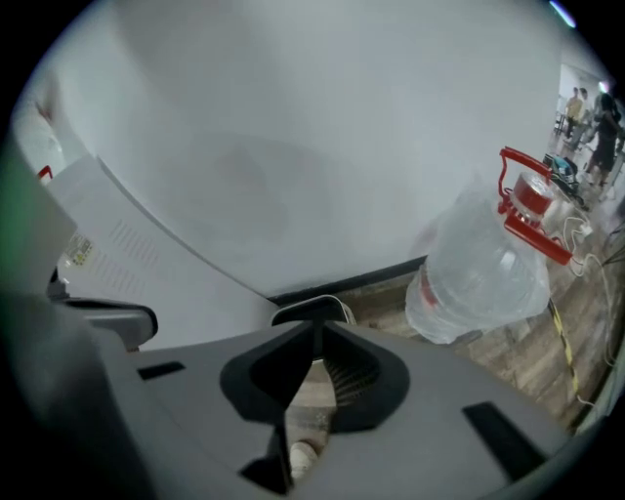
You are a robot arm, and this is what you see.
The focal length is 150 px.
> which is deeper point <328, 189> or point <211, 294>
Point <211, 294>.
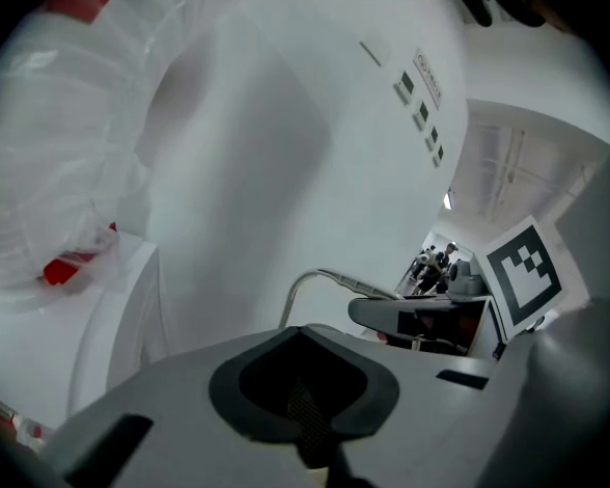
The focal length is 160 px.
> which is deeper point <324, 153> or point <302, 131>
Point <324, 153>.
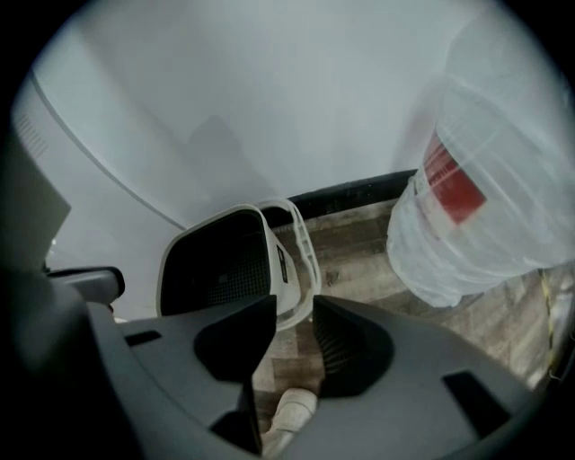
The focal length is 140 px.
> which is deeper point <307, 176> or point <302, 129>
Point <307, 176>.
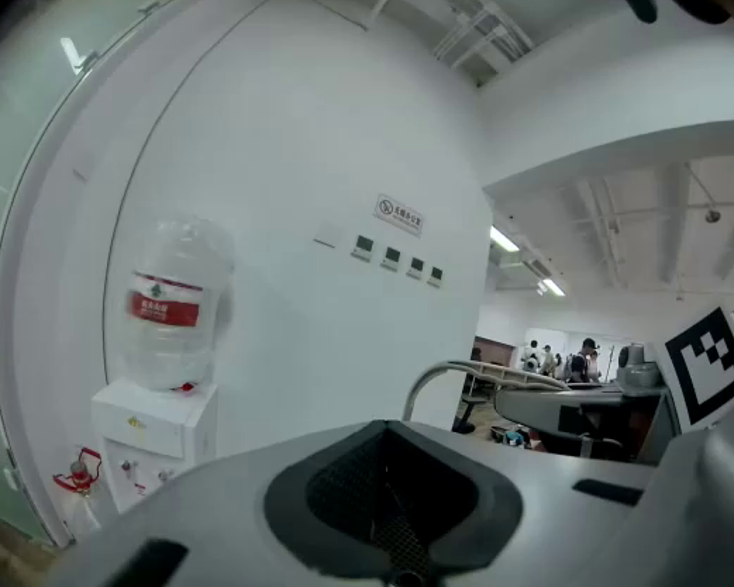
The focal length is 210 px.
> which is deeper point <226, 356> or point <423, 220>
Point <423, 220>.
